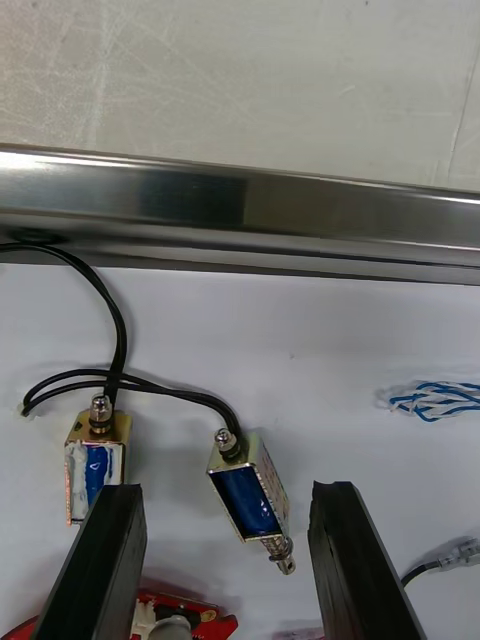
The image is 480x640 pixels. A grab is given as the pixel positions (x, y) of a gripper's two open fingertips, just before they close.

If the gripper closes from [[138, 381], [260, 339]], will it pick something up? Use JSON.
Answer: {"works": false, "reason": "misses"}

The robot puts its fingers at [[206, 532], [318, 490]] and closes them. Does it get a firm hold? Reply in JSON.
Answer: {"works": true}

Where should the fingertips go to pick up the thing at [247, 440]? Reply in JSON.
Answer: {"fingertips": [[198, 520], [313, 470]]}

